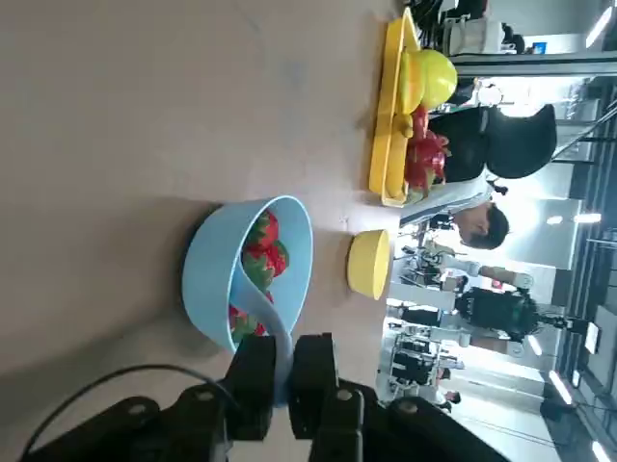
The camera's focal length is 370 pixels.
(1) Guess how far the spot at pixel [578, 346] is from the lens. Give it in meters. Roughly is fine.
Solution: 5.68 meters
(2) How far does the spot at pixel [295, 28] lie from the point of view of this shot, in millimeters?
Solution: 337 millimeters
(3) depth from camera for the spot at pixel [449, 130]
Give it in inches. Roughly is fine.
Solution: 50 inches
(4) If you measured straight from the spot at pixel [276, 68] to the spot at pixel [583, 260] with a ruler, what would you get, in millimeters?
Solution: 7044 millimeters
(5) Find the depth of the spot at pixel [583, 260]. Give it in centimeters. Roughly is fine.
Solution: 584 centimeters
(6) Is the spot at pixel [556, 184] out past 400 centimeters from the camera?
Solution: yep
